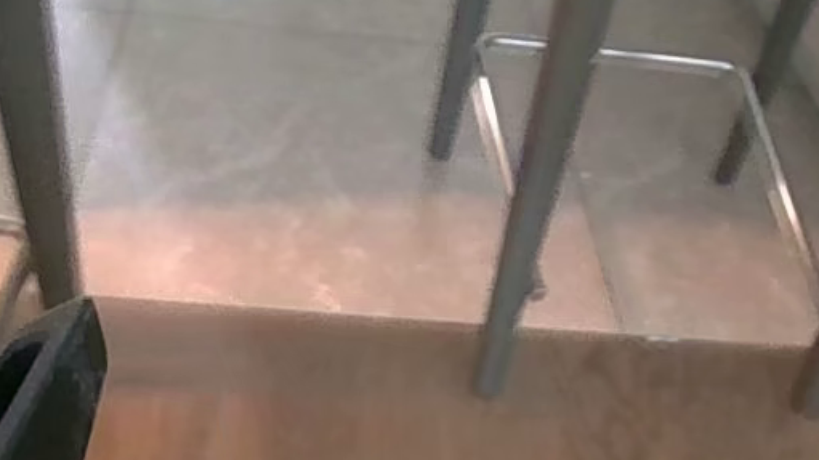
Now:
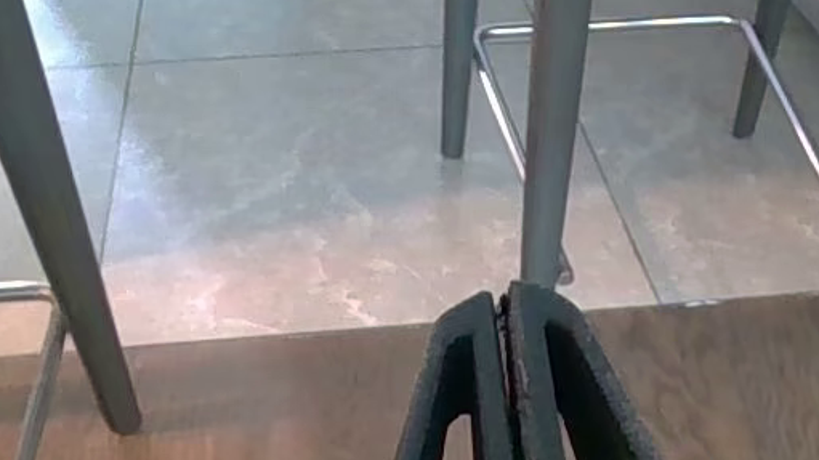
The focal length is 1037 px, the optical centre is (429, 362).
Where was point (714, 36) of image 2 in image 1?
[710, 80]
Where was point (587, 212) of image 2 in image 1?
[564, 233]
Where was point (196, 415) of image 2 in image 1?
[148, 376]
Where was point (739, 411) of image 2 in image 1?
[685, 450]
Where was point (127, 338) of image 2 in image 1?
[90, 287]
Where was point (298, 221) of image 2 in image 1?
[277, 198]
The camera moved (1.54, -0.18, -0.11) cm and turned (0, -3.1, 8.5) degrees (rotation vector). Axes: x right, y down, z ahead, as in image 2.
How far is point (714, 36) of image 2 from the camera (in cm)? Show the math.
Match in image 1: (710, 80)
Lens distortion: small
With the camera's turn undone = (710, 80) rotated by (0, 3.1, -8.5) degrees = (725, 32)
Disparity in x = 725 − 714 = 11 px
Pixels from centre = 725 − 429 = 296 px
Depth = (focal length × move right − pixels from centre × move ahead) / disparity = (1037 × 1.54 − 296 × (-0.11)) / 11 = (1596.98 − (-32.56)) / 11 = 1629.54 / 11 = 148.1 cm
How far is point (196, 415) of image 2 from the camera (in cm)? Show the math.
Match in image 1: (148, 376)
Lens distortion: small
With the camera's turn undone = (148, 376) rotated by (0, 3.1, -8.5) degrees = (212, 413)
Disparity in x = 212 − 196 = 16 px
Pixels from centre = 212 − 429 = -217 px
Depth = (focal length × move right − pixels from centre × move ahead) / disparity = (1037 × 1.54 − (-217) × (-0.11)) / 16 = (1596.98 − 23.87) / 16 = 1573.11 / 16 = 98.3 cm
